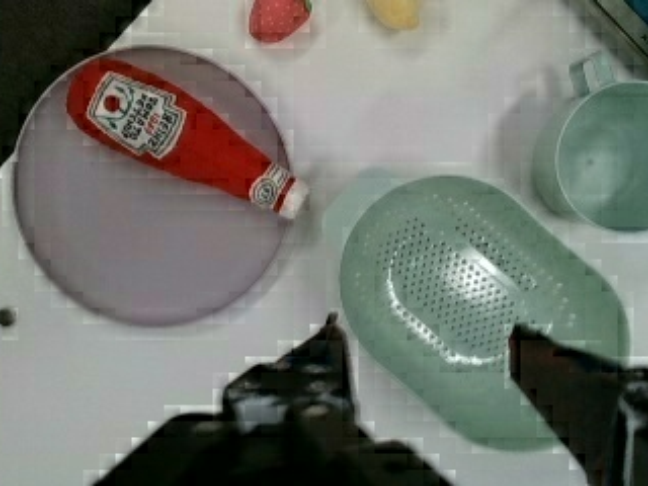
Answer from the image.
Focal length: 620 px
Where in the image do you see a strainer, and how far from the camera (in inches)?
<480, 294>, 22 in
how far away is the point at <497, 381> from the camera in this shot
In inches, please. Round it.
Somewhere near 22 in.
